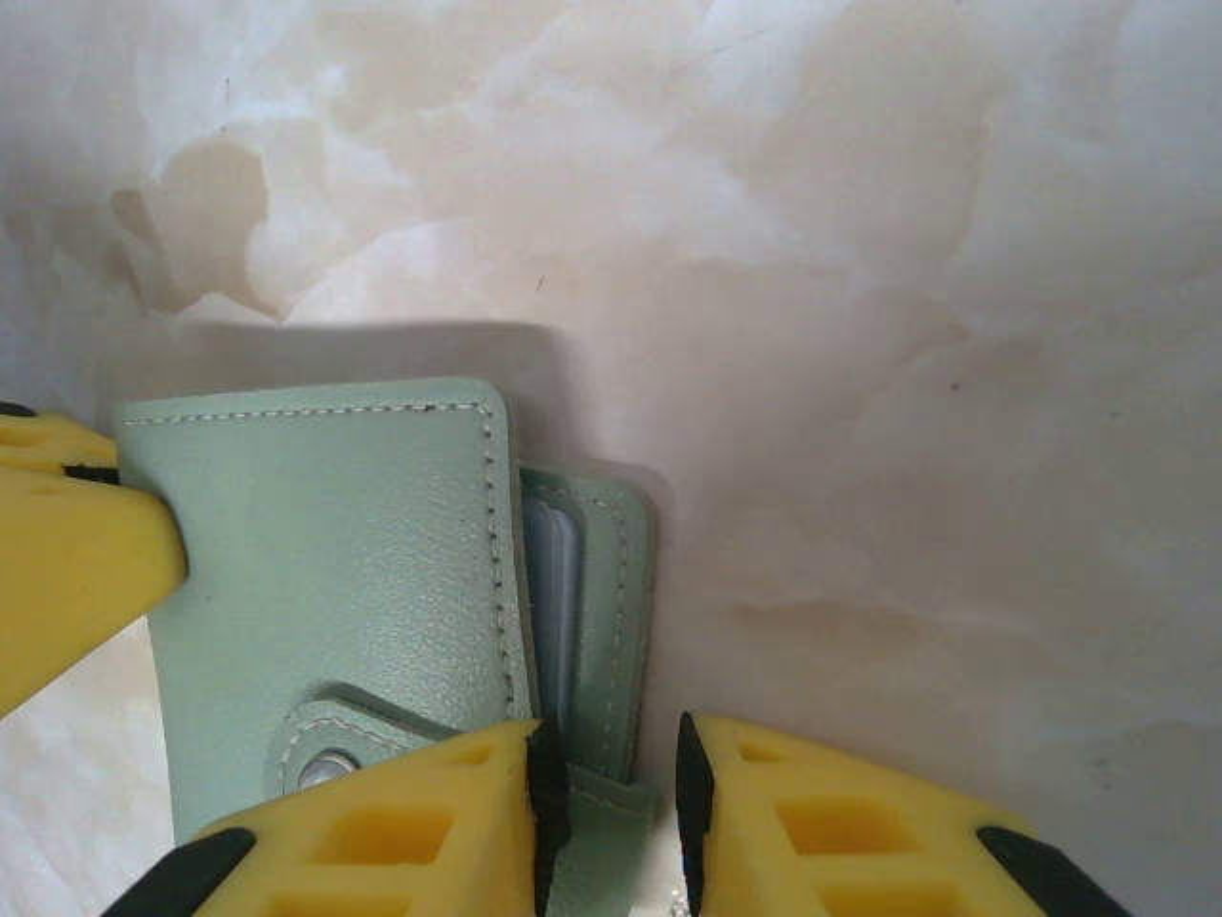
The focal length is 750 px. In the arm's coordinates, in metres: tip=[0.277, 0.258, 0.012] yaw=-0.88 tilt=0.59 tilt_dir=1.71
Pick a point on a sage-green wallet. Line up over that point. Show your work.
Sage-green wallet: at (350, 612)
Spot straight below the gripper: (627, 739)
Error right in the image ≈ -0.043 m
Error up in the image ≈ 0.011 m
Image right, in the arm's axes = (cos(yaw), sin(yaw)) = (cos(-0.88), sin(-0.88)) = (0.637, -0.771)
Image up, in the arm's axes = (-sin(yaw), cos(yaw)) = (0.771, 0.637)
Move = error right * image right + error up * image up = -0.043 * (0.637, -0.771) + 0.011 * (0.771, 0.637) = (-0.019, 0.040) m
New position = tip + move = (0.277, 0.258) + (-0.019, 0.040) = (0.258, 0.298) m
Length of the move = sqrt((-0.019)^2 + 0.040^2) = 0.044 m
Lined up before the move (within 0.02 m)? 0.044 >= 0.02, so no
